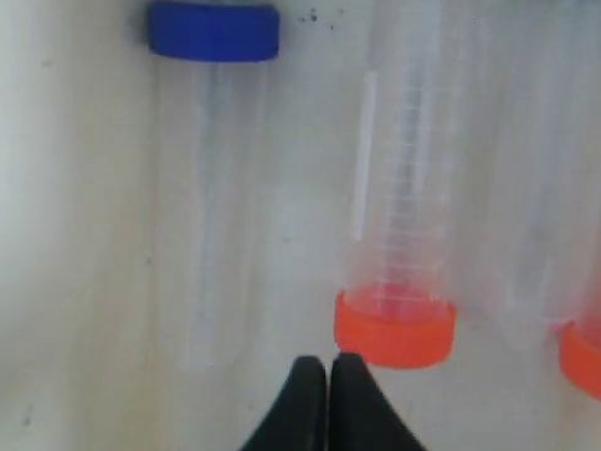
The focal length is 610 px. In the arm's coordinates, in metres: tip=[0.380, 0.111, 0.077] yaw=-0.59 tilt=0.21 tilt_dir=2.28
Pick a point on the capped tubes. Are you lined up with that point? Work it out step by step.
Capped tubes: at (400, 214)
Spot straight below the gripper: (372, 279)
Offset right in the picture ≈ 0.006 m
Offset up in the picture ≈ 0.017 m
Picture right, in the arm's axes = (cos(yaw), sin(yaw)) = (cos(-0.59), sin(-0.59)) = (0.831, -0.556)
Picture up, in the arm's axes = (-sin(yaw), cos(yaw)) = (0.556, 0.831)
Move = offset right · picture right + offset up · picture up = 0.006 · (0.831, -0.556) + 0.017 · (0.556, 0.831) = (0.014, 0.011) m
Target = tip + move = (0.380, 0.111) + (0.014, 0.011) = (0.394, 0.122) m
Distance to move = √(0.014² + 0.011²) = 0.018 m
Lined up (within 0.02 m)? 0.018 < 0.02, so yes
